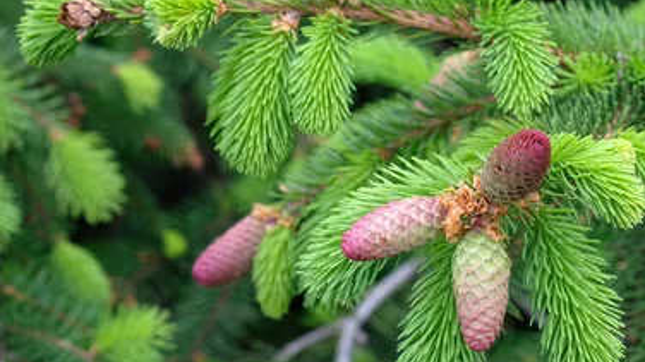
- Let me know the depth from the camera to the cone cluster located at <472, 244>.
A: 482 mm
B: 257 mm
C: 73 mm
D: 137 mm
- A
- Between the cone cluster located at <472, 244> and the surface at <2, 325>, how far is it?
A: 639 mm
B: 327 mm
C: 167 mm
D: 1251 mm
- B
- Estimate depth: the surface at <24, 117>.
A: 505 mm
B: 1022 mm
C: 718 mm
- C
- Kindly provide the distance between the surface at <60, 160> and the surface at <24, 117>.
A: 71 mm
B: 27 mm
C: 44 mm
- B
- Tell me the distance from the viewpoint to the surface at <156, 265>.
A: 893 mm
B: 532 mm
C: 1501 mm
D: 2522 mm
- A
